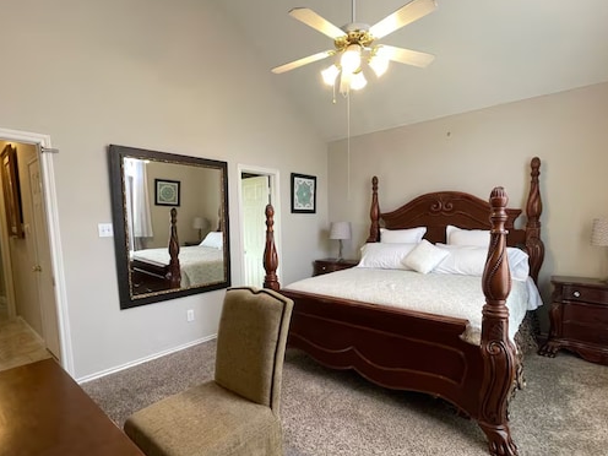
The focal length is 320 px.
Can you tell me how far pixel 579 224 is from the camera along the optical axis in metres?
3.18

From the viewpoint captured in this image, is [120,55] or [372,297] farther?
[120,55]

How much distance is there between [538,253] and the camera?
3.24m

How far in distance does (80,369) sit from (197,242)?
1544 millimetres

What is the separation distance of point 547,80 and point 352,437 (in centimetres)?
363

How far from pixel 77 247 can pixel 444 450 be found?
3.00 metres

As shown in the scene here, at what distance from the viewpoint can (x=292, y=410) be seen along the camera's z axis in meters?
2.20

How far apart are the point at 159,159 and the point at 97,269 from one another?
44.7 inches

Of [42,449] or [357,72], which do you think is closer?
[42,449]

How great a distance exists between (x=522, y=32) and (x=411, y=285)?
7.76 feet

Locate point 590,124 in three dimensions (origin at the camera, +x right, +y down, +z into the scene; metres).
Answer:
(2.72, -0.97, 3.13)

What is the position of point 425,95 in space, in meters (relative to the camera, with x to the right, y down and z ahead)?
(1.38, -1.49, 3.77)

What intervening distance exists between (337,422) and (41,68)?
10.8 ft

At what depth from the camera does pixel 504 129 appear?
3.58 metres

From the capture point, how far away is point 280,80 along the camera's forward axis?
4231 millimetres

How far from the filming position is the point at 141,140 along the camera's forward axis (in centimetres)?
301

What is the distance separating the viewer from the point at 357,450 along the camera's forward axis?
1.78 m

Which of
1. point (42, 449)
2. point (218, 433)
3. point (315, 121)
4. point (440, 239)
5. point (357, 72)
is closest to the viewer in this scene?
point (42, 449)

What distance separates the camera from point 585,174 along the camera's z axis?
316 cm

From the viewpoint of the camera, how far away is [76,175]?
8.65ft

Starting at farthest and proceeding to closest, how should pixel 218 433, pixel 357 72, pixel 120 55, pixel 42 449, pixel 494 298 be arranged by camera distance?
pixel 120 55
pixel 357 72
pixel 494 298
pixel 218 433
pixel 42 449

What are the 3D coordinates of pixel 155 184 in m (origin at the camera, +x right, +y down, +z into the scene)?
(-1.43, -0.41, 3.15)

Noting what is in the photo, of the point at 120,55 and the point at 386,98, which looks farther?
the point at 386,98
